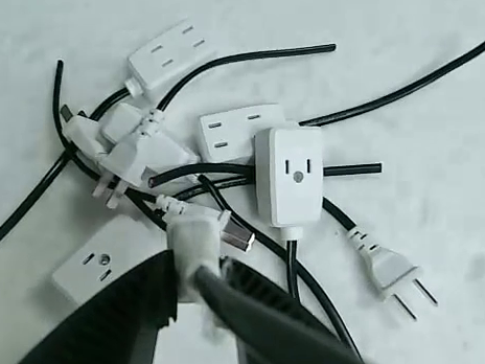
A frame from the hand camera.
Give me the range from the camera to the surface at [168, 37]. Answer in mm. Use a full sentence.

From the viewpoint of this photo, the surface at [168, 37] is 266 mm away.

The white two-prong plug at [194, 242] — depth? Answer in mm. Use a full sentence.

From the viewpoint of this photo, the white two-prong plug at [194, 242] is 127 mm away.

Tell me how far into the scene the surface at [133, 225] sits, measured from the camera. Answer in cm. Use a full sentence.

The z-distance from the camera to the surface at [133, 225] is 24.7 cm.

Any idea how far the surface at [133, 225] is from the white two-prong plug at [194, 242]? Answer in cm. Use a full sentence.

The distance from the surface at [133, 225] to the white two-prong plug at [194, 242] is 12.9 cm.

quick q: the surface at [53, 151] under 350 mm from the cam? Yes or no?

yes

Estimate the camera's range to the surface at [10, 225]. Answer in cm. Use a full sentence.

The surface at [10, 225] is at a depth of 24.4 cm.

